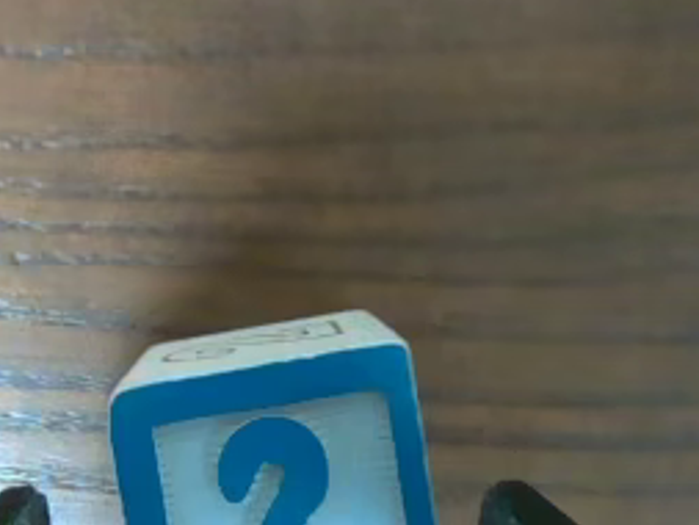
1. Depth estimate for pixel [410, 313], please. Reply in plain English.
It's 0.118 meters away.
2. What's the depth to pixel [471, 341]? Reply in plain English.
Its depth is about 0.119 meters.
3. If you measured straight from pixel [415, 233] to pixel [233, 111] with a ruler, what would you get? Reply in plain English.
0.028 meters
